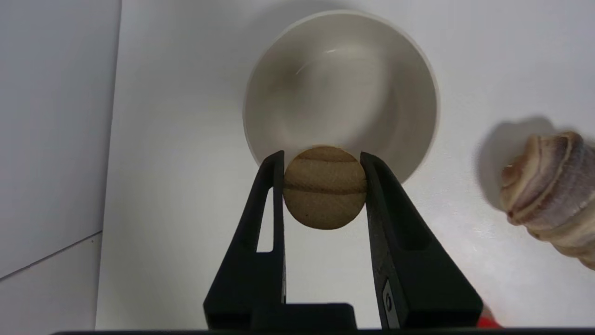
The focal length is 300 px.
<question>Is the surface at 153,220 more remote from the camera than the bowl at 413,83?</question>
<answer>yes</answer>
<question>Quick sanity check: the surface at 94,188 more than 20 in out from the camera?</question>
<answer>no</answer>
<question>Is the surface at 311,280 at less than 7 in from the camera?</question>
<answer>no</answer>
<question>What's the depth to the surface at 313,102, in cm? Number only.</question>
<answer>23.0</answer>
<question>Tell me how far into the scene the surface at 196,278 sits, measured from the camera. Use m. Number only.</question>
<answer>0.282</answer>
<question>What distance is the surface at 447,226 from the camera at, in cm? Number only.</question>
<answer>23.3</answer>
